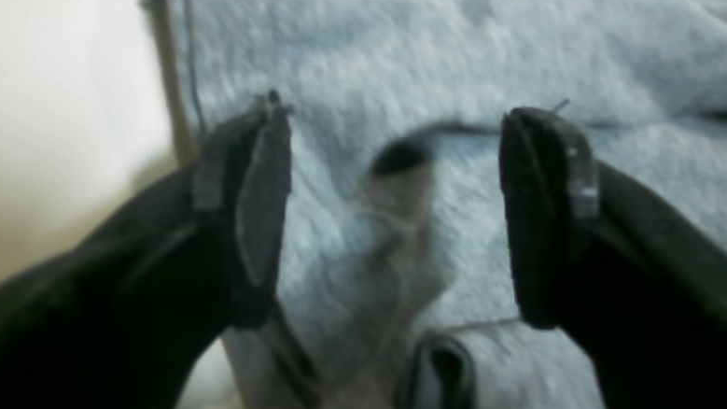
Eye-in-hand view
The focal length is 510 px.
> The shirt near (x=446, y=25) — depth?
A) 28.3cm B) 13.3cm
B
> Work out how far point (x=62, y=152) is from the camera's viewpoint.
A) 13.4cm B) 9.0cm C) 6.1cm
A
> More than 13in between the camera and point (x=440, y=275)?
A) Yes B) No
B
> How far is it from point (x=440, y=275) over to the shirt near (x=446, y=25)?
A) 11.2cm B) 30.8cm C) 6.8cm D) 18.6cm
C
